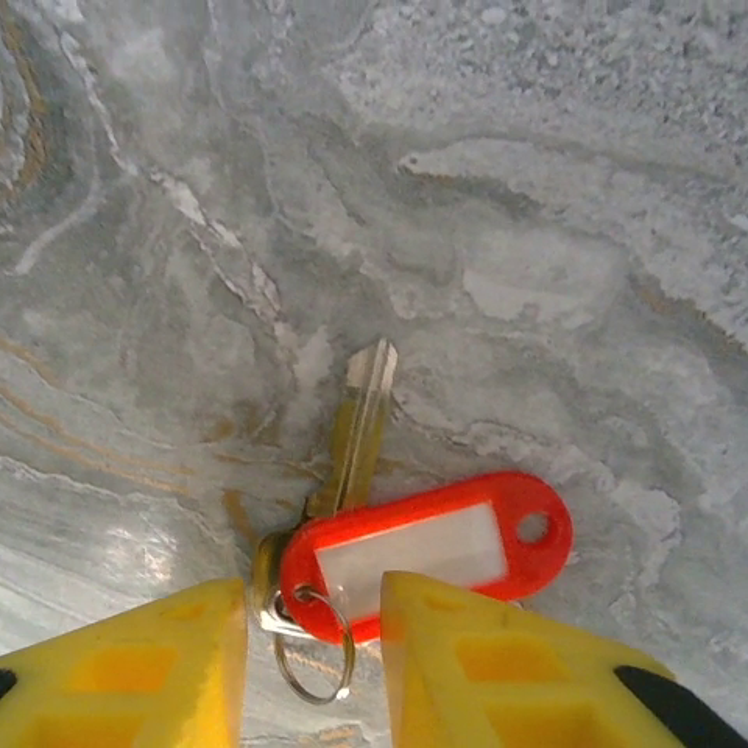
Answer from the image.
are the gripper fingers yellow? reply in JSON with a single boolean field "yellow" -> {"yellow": true}
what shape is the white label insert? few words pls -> roughly a rectangle
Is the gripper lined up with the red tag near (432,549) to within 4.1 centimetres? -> Yes
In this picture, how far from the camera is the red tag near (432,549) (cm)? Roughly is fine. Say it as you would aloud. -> Ten centimetres
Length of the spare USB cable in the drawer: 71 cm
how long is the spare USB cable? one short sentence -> The spare USB cable is 71 cm long.
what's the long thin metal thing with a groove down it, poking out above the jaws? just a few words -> a key
